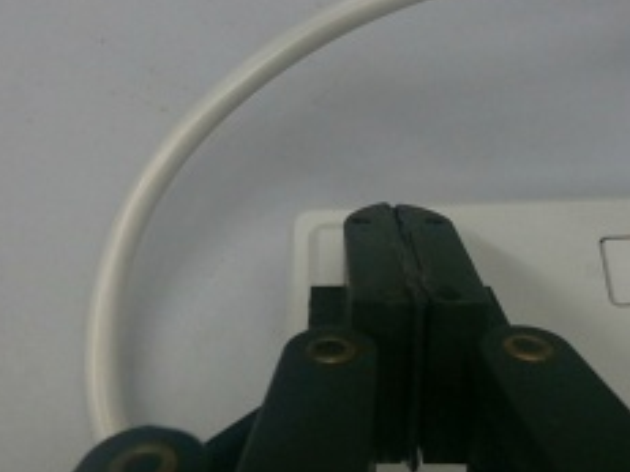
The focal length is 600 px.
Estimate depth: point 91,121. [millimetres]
164 mm
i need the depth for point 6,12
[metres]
0.180 m
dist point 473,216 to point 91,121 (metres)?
0.107 m
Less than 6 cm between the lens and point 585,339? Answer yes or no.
no
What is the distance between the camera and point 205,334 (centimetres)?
14.2 cm
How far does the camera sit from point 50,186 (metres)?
0.159 m
